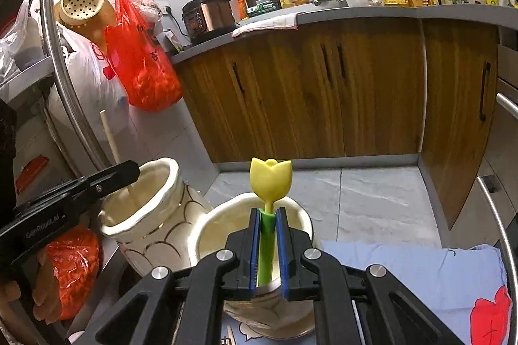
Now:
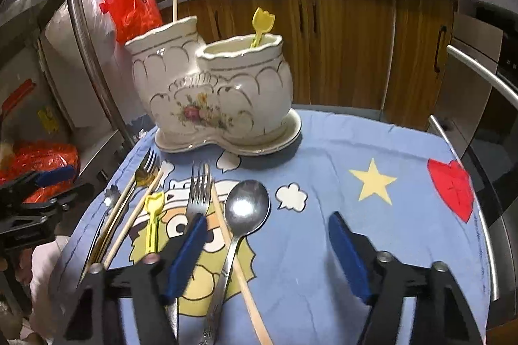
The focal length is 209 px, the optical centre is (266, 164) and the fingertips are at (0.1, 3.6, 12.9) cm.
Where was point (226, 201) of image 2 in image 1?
out of view
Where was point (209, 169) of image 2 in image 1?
[232, 333]
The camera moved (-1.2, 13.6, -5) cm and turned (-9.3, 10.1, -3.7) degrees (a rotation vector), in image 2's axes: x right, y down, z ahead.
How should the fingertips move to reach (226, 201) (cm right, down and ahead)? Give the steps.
In image 1: out of view, so can't triangulate
Estimated depth ≈ 18.4 cm
Right of the camera ≈ -3.6 cm
Down from the camera ≈ 3.4 cm
Offset = (right, down, depth) − fingertips = (-3.6, 3.4, 18.4) − (0.1, 3.6, 12.9) = (-3.7, -0.2, 5.5) cm
Would closing now pinch that exact spot? no
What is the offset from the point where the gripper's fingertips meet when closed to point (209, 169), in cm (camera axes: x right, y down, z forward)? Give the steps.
In image 1: (232, 333)
Lens distortion: too large to triangulate
Estimated depth ≈ 22.4 cm
Right of the camera = (x − centre x) × depth ÷ focal length = (209 − 266) × 22.4 ÷ 209 = -6.1 cm
Down from the camera = (y − centre y) × depth ÷ focal length = (169 − 164) × 22.4 ÷ 209 = 0.5 cm
Offset = (right, down, depth) − fingertips = (-6.1, 0.5, 22.4) − (0.1, 3.6, 12.9) = (-6.2, -3.1, 9.5) cm
Would closing now pinch that exact spot? no
